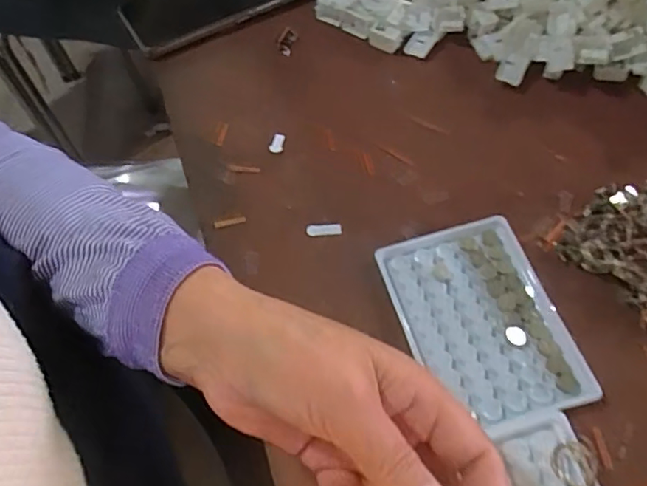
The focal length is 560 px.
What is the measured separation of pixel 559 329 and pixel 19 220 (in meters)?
0.321

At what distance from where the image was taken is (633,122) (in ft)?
1.447

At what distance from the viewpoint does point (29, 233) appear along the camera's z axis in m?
0.294

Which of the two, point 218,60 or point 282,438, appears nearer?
point 282,438

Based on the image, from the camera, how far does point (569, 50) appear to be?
44.0cm

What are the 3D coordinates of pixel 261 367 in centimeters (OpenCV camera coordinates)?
(-2.6, 5.1, 23.3)

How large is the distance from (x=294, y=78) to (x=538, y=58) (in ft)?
0.666

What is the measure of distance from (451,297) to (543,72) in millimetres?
224

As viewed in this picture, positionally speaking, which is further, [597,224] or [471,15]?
[471,15]

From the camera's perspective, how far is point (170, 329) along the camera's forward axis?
0.259 meters

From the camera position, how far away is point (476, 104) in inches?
17.69

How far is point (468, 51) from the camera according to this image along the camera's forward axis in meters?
0.485

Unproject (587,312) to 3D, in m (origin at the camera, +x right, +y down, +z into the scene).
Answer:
(0.170, 0.044, 0.361)

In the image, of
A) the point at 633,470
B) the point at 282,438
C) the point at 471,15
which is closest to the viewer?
the point at 282,438

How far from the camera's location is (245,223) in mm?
399

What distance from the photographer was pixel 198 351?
0.253m

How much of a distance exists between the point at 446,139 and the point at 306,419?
27.8 centimetres

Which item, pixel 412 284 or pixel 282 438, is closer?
pixel 282 438

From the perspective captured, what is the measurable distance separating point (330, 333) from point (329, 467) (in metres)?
0.073

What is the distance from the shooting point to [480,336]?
0.346 meters

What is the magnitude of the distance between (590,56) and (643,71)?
0.048 meters

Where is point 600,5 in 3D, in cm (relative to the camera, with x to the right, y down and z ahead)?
(22.5, -19.3, 44.8)

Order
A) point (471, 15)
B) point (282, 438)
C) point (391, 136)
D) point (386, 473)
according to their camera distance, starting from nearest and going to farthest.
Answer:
point (386, 473)
point (282, 438)
point (391, 136)
point (471, 15)
